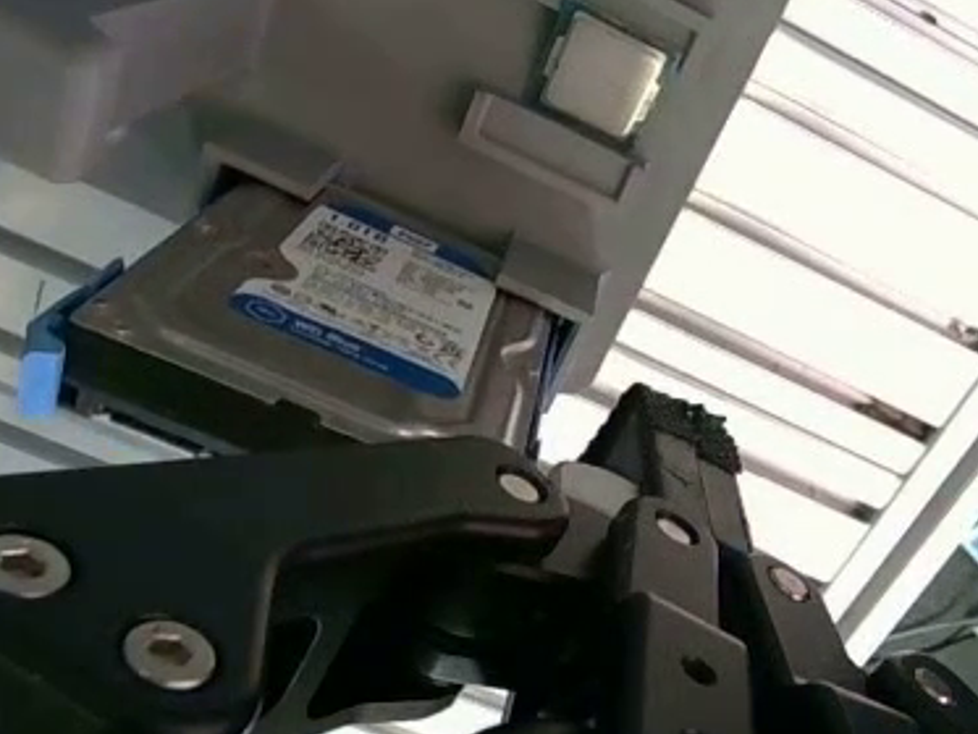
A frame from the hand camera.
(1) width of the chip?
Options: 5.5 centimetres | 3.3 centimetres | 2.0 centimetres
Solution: 3.3 centimetres
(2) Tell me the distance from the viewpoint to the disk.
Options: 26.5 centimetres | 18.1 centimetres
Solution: 26.5 centimetres
